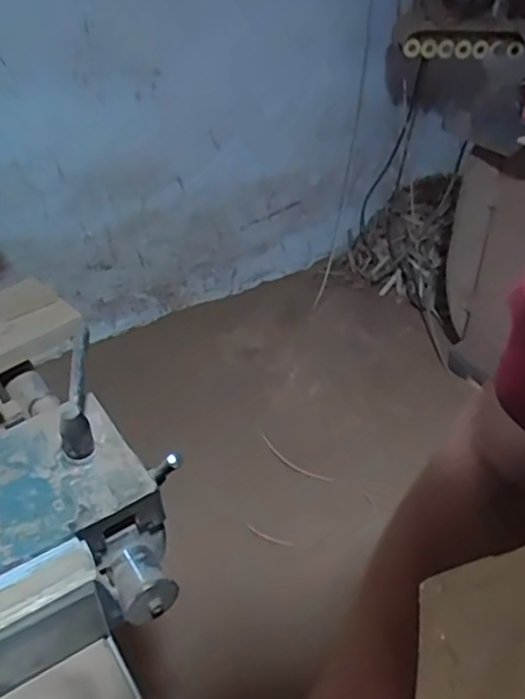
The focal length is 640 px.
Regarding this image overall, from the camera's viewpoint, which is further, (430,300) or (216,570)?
(430,300)

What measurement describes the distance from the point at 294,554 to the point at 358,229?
157.4 cm

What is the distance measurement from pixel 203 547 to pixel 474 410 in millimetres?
1489

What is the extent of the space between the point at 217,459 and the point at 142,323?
731 mm

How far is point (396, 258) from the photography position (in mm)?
2657

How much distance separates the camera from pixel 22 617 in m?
0.478

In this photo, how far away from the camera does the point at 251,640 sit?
1746 millimetres

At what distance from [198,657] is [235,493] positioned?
0.454 m

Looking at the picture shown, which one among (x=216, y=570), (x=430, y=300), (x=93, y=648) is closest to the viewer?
(x=93, y=648)

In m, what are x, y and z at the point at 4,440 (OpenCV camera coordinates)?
(-0.271, 0.096, 0.660)

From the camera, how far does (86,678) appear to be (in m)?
0.518

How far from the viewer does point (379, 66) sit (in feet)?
8.521

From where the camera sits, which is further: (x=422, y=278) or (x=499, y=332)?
(x=422, y=278)

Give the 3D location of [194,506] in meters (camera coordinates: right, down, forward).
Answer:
(-0.198, 0.460, 1.847)

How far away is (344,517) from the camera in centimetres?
189.8

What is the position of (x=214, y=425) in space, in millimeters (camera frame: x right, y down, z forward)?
(-155, 246, 2058)

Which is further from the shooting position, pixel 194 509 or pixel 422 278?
pixel 422 278

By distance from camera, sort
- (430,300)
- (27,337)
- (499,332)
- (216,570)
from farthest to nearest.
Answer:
(430,300) → (499,332) → (216,570) → (27,337)

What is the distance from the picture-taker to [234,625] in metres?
1.742

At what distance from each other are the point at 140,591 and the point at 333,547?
4.345ft

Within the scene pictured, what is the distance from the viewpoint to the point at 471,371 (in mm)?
2168

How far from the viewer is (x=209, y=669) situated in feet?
5.609

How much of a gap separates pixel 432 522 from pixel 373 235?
256.6 cm
